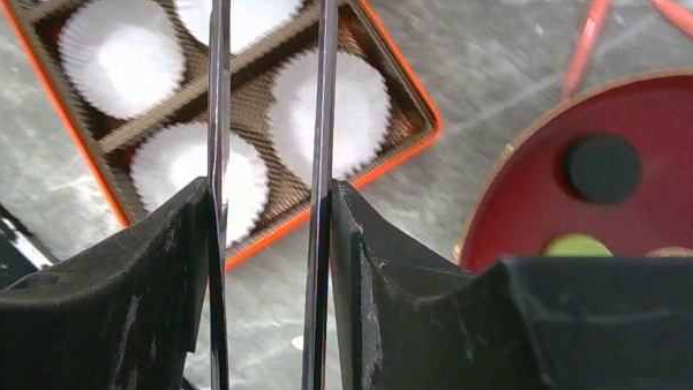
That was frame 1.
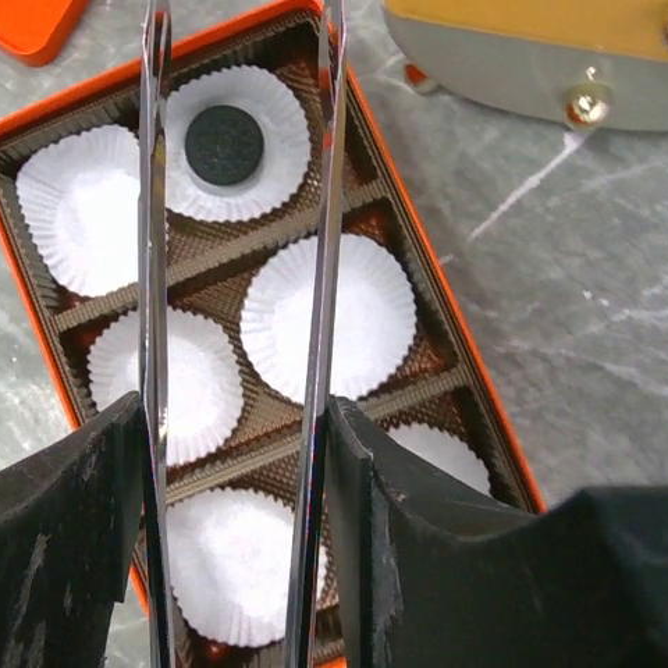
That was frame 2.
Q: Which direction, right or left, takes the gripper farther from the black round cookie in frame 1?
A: left
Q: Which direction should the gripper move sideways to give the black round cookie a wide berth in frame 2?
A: right
